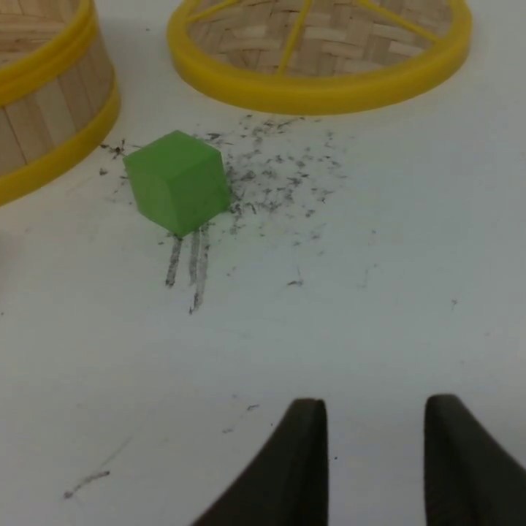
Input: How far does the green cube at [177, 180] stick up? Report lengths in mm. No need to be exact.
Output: 34 millimeters
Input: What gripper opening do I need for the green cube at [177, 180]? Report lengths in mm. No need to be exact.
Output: 50 millimeters
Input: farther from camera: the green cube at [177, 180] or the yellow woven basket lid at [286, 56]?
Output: the yellow woven basket lid
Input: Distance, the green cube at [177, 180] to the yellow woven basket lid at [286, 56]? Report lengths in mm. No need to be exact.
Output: 151 millimeters
